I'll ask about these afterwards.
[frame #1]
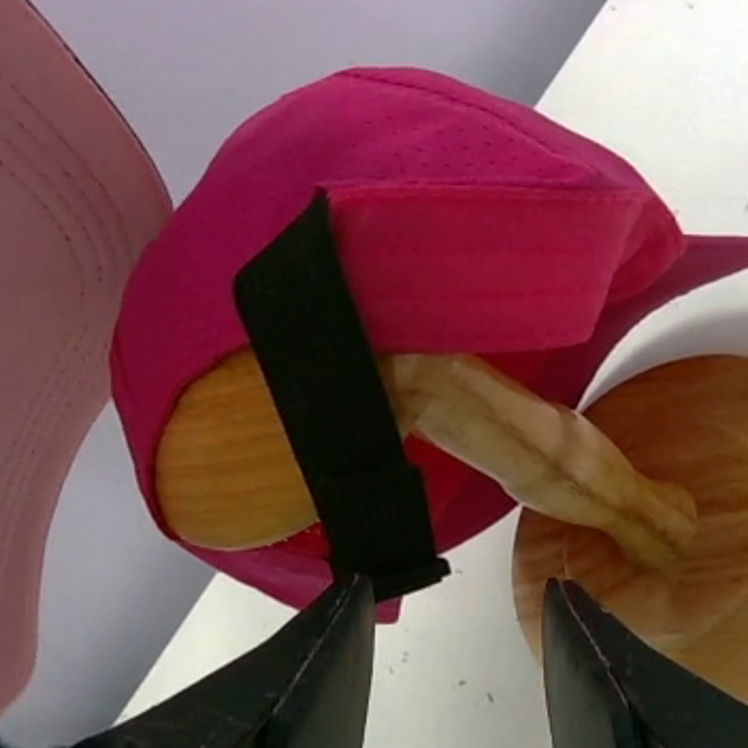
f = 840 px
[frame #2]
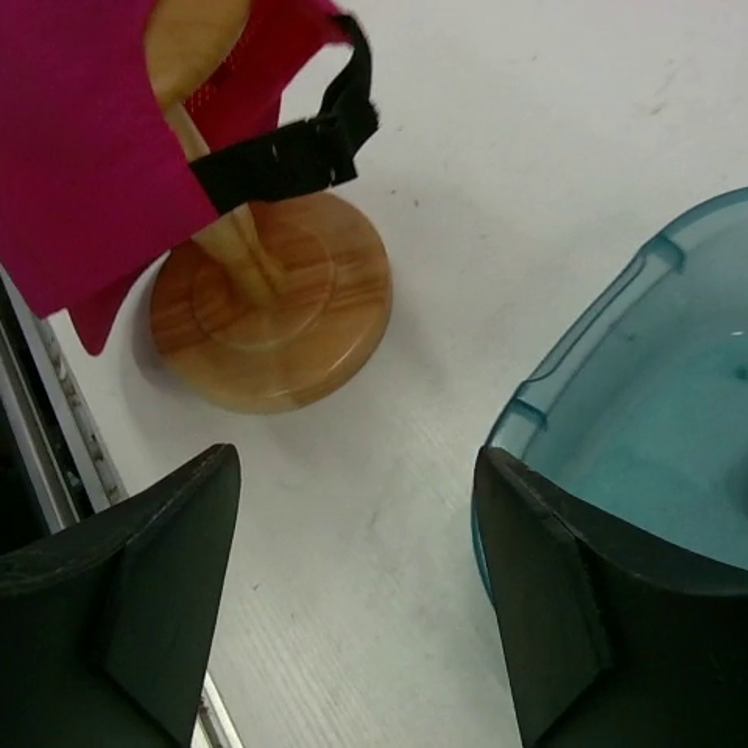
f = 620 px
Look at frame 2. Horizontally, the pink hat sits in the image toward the left.
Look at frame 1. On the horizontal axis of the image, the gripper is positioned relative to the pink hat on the left.
